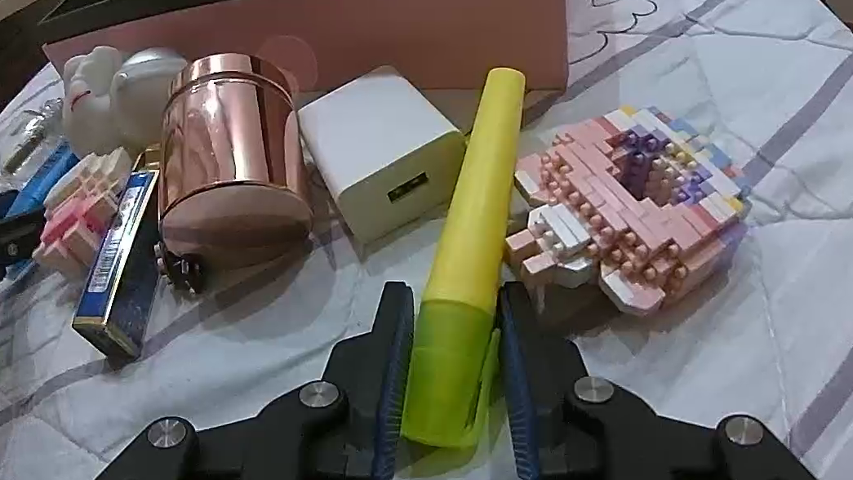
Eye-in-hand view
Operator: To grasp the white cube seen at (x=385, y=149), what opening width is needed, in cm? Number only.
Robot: 3.7
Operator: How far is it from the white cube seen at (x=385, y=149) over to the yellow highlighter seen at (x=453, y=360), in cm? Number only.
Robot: 5.9
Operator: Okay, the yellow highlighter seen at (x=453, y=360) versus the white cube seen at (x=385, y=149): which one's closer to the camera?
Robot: yellow highlighter
